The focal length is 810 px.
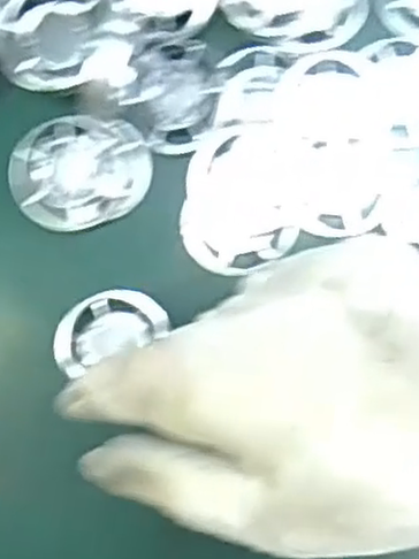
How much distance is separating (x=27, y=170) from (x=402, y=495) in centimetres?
17.7

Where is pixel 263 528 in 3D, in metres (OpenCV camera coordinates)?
(0.015, 0.070, 0.223)

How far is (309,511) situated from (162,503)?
0.150 feet

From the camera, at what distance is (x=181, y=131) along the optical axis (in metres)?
0.302

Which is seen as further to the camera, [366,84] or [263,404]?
[366,84]

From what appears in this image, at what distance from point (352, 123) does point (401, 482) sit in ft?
0.461

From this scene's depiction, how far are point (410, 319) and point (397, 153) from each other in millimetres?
93

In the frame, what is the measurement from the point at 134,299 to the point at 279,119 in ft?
0.281

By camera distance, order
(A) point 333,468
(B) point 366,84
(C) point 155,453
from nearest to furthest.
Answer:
(A) point 333,468 → (C) point 155,453 → (B) point 366,84

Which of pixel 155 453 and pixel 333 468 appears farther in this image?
pixel 155 453

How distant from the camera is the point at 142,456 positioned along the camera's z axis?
0.240 meters

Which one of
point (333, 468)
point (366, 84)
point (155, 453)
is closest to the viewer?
point (333, 468)

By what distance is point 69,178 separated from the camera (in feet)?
0.997

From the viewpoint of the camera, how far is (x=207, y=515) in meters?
0.232

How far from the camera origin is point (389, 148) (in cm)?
29.9

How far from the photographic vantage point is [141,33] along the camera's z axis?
11.99 inches

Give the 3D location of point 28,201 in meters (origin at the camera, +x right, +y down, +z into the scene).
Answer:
(-0.065, -0.028, 0.303)

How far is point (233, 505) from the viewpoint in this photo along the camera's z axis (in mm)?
228

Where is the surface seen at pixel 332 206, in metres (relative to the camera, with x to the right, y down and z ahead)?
(0.046, -0.027, 0.302)

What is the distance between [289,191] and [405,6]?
3.18 inches

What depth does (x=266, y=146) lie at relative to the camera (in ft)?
0.985

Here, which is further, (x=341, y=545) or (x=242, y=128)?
(x=242, y=128)

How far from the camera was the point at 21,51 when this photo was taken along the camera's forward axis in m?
0.302
